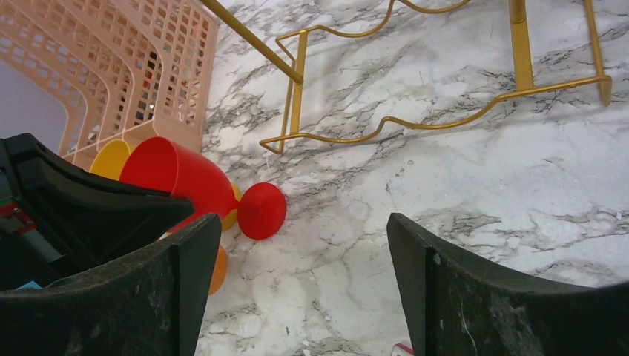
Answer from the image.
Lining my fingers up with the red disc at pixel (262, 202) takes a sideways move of 65 mm to the left.
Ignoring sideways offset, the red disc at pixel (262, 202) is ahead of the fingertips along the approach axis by 170 mm.
